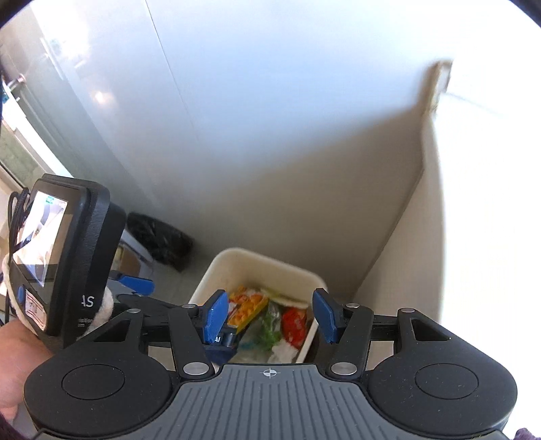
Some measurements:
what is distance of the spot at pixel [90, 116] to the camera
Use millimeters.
400 millimeters

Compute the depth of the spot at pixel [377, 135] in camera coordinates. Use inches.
10.5 inches

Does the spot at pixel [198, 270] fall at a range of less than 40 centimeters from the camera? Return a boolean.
False

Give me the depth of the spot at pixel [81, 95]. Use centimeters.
34.6 centimeters

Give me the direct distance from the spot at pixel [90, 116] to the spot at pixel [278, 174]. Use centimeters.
43.8 centimeters

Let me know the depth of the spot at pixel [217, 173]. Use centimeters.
43.9 centimeters

